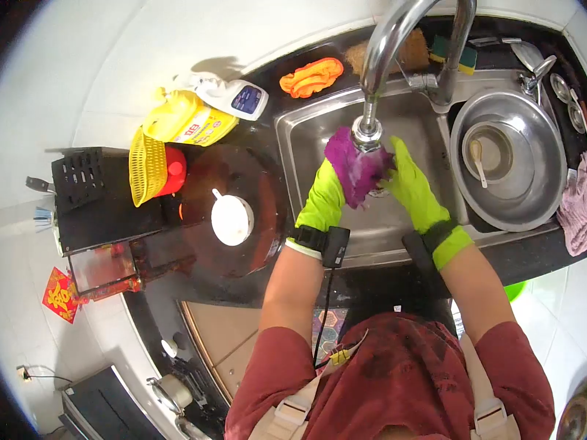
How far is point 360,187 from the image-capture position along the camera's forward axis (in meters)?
0.396

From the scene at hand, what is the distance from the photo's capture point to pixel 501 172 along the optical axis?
380 mm

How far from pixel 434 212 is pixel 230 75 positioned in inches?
20.88

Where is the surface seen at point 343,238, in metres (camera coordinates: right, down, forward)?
(0.081, 0.030, 0.361)

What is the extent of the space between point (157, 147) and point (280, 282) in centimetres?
51.0

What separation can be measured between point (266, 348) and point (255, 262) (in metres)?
0.300

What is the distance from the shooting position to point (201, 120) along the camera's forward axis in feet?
1.509

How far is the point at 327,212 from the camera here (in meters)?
0.390

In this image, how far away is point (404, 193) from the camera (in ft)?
1.247

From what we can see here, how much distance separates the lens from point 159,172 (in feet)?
1.752

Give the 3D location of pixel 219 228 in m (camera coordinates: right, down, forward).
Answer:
(-0.168, 0.018, 0.494)

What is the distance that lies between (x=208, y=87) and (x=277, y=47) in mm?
169

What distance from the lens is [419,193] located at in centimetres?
34.4

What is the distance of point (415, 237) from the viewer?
14.25 inches

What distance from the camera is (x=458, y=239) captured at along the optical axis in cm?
28.9

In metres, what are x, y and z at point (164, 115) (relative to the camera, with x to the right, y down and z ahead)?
(-0.289, -0.229, 0.402)
